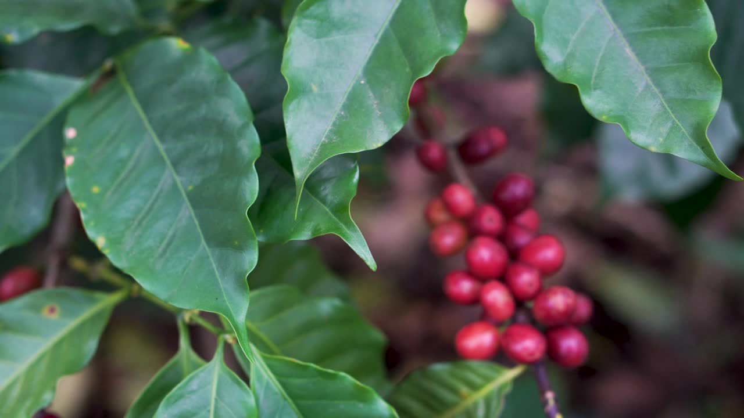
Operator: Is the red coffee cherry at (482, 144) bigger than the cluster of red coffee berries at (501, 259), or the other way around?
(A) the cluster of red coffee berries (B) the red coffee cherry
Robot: A
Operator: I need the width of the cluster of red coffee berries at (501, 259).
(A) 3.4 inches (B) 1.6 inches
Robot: B
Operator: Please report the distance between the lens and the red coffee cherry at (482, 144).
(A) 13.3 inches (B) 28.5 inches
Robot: A
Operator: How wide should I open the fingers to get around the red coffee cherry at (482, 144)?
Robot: 0.4 inches
